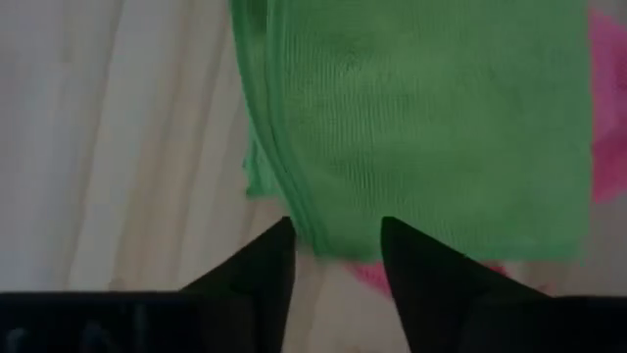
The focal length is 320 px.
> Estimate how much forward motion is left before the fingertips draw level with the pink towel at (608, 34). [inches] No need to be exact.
roughly 3 inches
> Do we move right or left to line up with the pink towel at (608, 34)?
right
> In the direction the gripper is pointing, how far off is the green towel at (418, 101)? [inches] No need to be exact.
roughly 3 inches
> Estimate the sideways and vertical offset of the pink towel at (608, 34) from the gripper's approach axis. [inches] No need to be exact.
right by 5 inches and up by 3 inches
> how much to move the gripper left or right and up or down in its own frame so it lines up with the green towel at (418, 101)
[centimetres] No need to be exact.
right by 4 centimetres and up by 4 centimetres
